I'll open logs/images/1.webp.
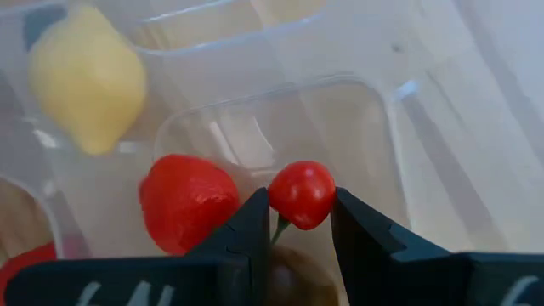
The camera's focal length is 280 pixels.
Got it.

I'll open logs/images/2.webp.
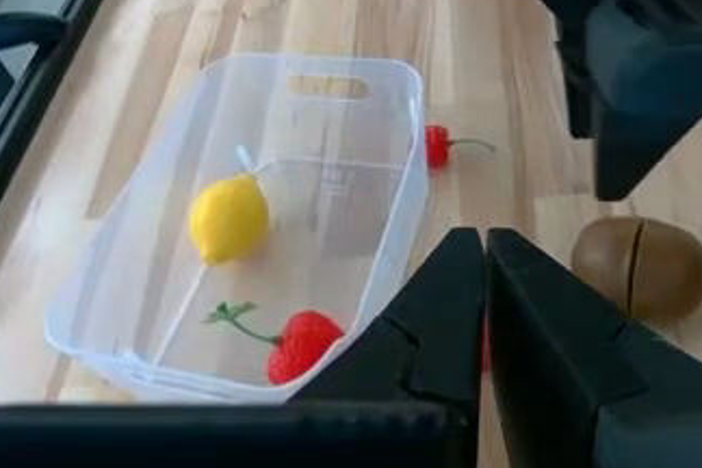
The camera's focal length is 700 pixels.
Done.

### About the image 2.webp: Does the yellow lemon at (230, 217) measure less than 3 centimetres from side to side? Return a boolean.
false

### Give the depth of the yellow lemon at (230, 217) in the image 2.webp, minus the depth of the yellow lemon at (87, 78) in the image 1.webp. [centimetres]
31.0 centimetres

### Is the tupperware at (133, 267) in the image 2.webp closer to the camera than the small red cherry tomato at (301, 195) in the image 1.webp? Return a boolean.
false

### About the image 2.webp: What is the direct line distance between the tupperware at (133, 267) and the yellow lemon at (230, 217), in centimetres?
7.4 centimetres

